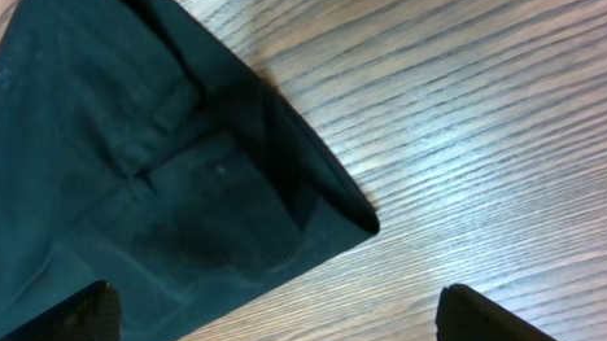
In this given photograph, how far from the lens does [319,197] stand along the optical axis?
0.195 meters

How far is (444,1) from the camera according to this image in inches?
5.86

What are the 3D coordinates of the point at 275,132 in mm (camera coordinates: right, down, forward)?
(-12, -16, 178)

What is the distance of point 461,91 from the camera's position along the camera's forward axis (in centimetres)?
16.9

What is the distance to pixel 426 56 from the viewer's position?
0.161 m

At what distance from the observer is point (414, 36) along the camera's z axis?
157 mm

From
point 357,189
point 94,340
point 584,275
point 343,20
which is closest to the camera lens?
point 94,340

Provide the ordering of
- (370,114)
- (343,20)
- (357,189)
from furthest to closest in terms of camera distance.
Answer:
(357,189) → (370,114) → (343,20)

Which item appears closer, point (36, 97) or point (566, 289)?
point (36, 97)

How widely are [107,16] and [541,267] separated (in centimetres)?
23.3

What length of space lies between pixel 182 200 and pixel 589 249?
0.641 ft

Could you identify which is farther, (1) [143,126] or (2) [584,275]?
(2) [584,275]

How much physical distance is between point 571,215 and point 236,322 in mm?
195

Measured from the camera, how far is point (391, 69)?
0.165 meters

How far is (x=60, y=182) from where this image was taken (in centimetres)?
17.9

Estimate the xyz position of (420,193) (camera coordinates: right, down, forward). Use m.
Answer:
(0.054, 0.011, 0.200)

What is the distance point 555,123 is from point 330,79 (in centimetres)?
9.3

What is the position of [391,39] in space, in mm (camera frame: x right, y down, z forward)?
(33, -49, 158)

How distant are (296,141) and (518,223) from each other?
0.114 m

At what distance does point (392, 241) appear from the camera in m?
0.220

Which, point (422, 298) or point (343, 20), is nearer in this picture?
point (343, 20)

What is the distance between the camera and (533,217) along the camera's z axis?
0.204 m

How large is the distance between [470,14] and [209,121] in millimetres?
103
